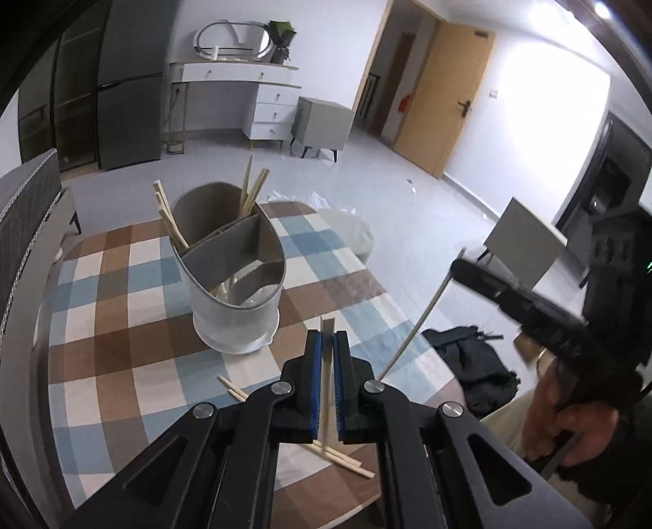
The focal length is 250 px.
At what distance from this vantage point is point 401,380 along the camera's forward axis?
0.32m

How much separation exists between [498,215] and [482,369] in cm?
207.9

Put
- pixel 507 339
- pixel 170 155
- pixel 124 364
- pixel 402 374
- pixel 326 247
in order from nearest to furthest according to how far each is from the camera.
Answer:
pixel 124 364
pixel 402 374
pixel 326 247
pixel 507 339
pixel 170 155

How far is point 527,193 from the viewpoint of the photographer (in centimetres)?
174.5

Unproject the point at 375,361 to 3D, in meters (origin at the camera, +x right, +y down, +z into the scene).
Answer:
(0.070, 0.119, 0.338)

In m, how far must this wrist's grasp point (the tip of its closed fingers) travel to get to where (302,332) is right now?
0.22

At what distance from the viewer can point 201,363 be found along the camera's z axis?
0.27 metres

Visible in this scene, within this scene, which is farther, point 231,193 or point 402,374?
point 402,374

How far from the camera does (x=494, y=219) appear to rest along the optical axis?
2107mm

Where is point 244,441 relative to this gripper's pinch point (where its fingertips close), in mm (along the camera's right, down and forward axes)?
(-21, 9, -76)

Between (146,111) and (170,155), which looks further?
(170,155)

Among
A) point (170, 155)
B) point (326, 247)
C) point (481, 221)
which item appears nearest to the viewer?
point (326, 247)

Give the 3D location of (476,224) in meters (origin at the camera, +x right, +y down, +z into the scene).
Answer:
(1.314, -0.460, 1.869)

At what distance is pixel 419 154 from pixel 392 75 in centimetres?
185.4

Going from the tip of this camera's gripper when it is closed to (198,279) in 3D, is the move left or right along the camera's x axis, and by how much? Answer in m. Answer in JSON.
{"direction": "left", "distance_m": 0.121}

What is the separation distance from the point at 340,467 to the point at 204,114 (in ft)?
7.94

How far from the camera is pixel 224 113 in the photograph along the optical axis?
1748 mm

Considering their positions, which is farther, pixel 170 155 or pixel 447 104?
pixel 447 104

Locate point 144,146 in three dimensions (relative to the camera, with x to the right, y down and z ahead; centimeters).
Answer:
(-122.9, -89.1, 120.2)

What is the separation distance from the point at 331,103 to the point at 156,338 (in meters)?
2.10

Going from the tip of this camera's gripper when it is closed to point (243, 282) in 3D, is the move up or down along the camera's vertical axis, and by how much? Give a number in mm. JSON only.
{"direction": "up", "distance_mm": 30}

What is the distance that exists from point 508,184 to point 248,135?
2434mm

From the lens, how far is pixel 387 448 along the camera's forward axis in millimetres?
54

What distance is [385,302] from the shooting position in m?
0.43

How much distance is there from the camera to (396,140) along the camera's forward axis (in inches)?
110.79

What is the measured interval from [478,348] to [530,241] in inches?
29.64

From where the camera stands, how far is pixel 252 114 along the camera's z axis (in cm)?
153.6
